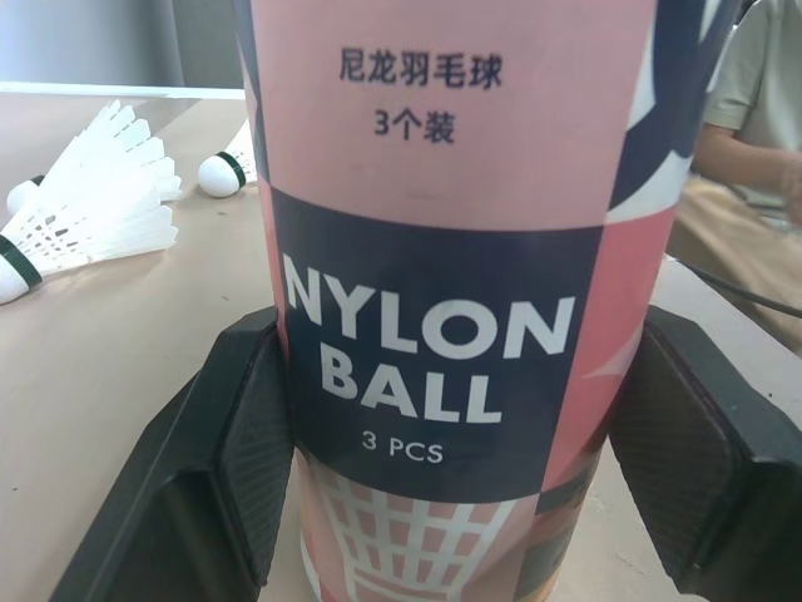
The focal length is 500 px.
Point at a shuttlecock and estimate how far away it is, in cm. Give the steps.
Position in the image: (229, 169)
Endpoints: (221, 152), (249, 182)
Size in pixels = √((249 − 221)² + (182 − 152)²) = 41 px
Real size ≈ 2.4 cm
Distance = focal length × real size ÷ size in pixels = 500 × 2.4 ÷ 41 = 29.3 cm
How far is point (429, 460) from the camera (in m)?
0.066
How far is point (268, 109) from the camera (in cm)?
6.0
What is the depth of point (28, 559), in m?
0.113
